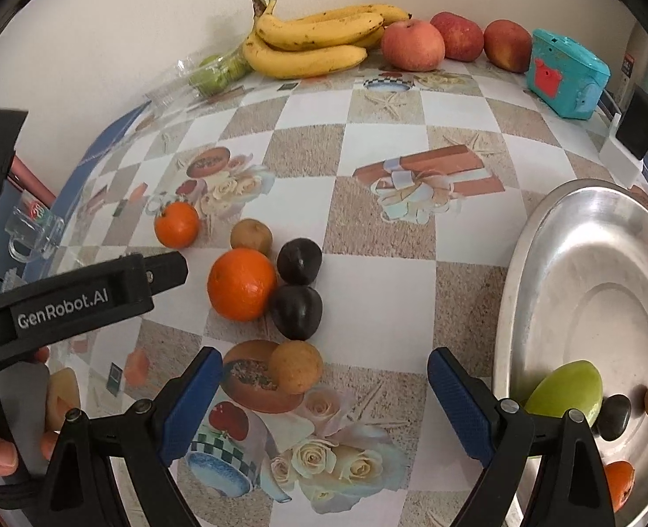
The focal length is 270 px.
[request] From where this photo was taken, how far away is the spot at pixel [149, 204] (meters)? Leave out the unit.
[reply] 0.237
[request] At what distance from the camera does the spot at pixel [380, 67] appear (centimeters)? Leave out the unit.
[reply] 25.9
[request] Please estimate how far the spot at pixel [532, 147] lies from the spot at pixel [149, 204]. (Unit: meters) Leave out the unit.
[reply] 0.369
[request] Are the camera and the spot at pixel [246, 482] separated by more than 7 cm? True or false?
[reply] True
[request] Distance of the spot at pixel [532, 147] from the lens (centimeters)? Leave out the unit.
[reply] 16.2
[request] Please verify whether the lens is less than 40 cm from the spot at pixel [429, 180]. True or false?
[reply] True
